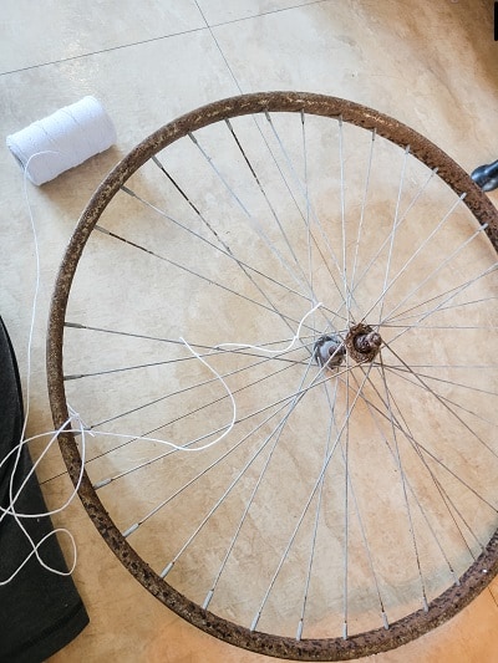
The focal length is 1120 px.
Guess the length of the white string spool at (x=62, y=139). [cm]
11.0cm

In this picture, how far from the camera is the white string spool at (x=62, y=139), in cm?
122.0cm

